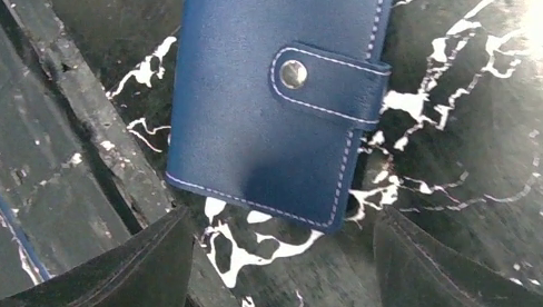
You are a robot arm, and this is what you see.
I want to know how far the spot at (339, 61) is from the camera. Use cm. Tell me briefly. The distance from the camera to the spot at (339, 61) is 15.8 cm.
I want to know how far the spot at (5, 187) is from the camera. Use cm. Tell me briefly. The distance from the camera to the spot at (5, 187) is 25.9 cm.
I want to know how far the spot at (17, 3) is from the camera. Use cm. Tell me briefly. The distance from the camera to the spot at (17, 3) is 24.1 cm.
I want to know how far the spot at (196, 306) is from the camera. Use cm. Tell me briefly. The distance from the camera to the spot at (196, 306) is 22.8 cm.
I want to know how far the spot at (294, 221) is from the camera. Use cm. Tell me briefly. The distance from the camera to the spot at (294, 221) is 17.8 cm.
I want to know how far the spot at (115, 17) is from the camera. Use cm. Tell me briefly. The distance from the camera to the spot at (115, 17) is 21.1 cm.
